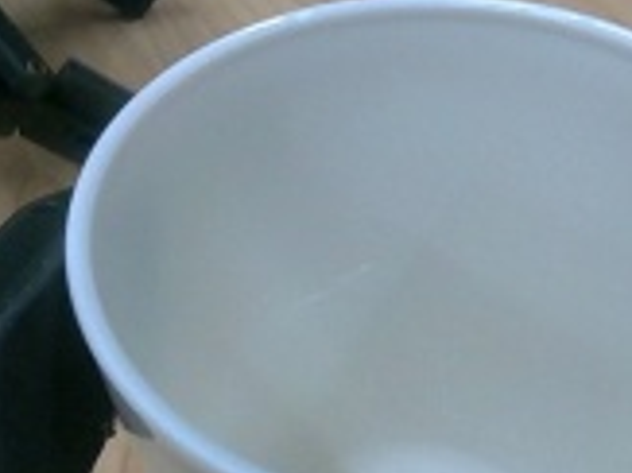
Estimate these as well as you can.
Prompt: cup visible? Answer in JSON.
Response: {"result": true}

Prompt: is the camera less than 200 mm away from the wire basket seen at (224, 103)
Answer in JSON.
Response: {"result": null}

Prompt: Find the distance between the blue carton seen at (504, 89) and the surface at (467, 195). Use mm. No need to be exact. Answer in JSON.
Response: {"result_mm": null}

